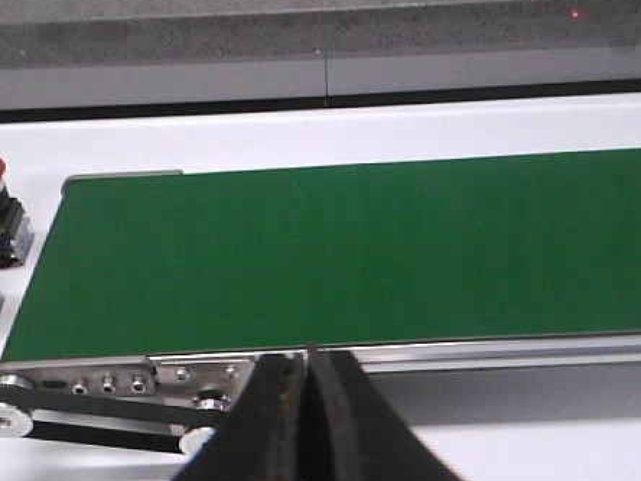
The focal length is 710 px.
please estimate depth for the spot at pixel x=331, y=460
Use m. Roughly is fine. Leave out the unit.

0.09

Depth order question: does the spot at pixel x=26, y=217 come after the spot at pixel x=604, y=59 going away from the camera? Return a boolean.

false

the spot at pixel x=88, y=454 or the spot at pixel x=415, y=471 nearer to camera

spot at pixel x=415, y=471

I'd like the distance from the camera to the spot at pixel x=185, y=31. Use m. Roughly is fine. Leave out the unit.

0.58

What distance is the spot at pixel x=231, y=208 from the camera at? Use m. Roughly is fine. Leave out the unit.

0.43

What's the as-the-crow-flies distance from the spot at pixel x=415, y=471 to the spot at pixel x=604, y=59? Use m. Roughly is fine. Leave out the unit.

0.62

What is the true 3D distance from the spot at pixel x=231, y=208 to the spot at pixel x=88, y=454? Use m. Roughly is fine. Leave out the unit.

0.16

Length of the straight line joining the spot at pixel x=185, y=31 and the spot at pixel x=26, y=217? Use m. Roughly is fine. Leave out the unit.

0.20

